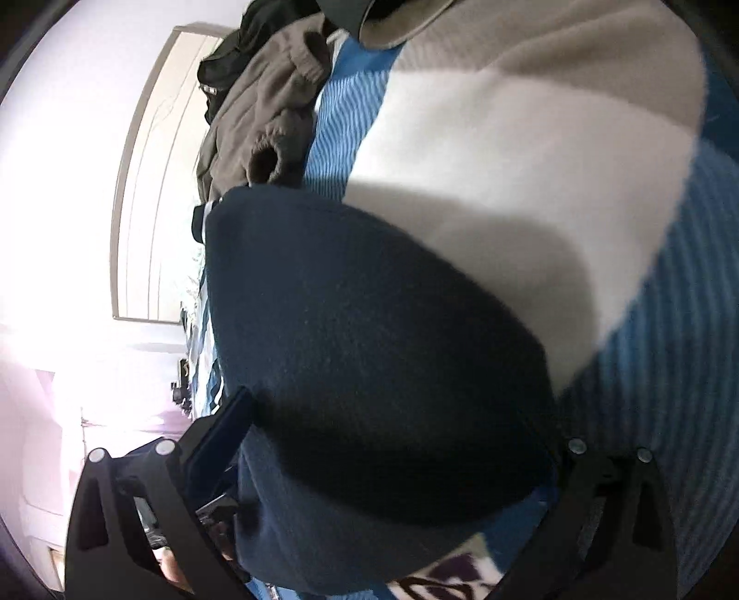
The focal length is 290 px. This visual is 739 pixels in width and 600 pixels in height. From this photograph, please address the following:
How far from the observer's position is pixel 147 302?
130.9 centimetres

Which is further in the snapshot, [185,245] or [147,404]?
[147,404]

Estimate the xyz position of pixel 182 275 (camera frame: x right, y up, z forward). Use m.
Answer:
(-0.884, 0.148, 1.118)

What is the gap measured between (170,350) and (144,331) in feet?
0.794

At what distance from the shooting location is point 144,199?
1005 mm

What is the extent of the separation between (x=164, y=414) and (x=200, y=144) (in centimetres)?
358.2

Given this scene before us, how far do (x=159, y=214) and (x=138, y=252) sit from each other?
0.249 metres

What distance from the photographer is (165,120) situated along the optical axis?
845 mm

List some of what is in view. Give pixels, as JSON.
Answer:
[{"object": "blue-and-white blanket", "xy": [508, 176]}, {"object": "brown garment", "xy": [259, 116]}]

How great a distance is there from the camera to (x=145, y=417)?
273.4cm

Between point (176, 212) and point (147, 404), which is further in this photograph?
point (147, 404)

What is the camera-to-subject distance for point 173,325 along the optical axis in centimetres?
151.2

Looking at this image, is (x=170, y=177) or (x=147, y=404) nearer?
(x=170, y=177)

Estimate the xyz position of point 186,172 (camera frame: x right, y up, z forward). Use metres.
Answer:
(-0.908, 0.670, 1.071)

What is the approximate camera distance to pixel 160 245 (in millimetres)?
1192

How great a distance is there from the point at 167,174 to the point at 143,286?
0.658 m

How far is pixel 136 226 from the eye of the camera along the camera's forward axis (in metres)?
1.050

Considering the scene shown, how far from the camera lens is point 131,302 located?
124.5cm
